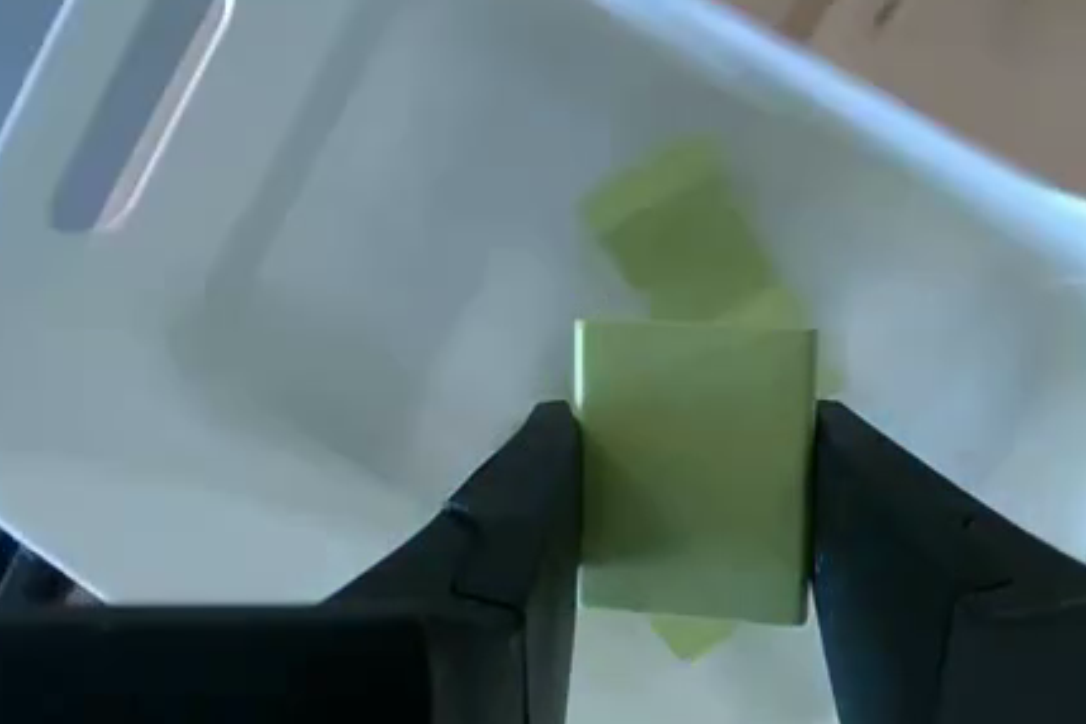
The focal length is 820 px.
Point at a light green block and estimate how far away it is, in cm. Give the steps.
Location: (692, 388)
Edge pixels: (684, 614), (697, 324)
Apparent span = √((697 − 684)² + (614 − 324)²) = 290 px
True span ≈ 3.5 cm
Depth = focal length × true span / apparent span = 820 × 3.5 / 290 = 9.9 cm
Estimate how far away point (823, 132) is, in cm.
18.9
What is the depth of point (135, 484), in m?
0.157
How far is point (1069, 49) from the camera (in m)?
0.184
